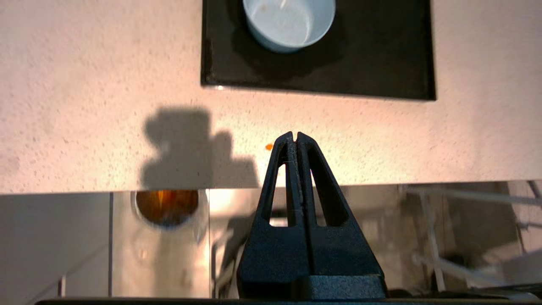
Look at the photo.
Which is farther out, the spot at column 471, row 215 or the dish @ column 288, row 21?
the spot at column 471, row 215
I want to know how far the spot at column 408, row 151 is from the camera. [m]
0.441 m
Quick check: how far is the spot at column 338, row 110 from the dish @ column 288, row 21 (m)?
0.145 m
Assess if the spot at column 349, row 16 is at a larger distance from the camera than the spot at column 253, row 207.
nope
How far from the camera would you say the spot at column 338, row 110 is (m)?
0.412 m
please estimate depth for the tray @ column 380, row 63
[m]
0.429 m
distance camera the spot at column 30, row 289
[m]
0.535 m
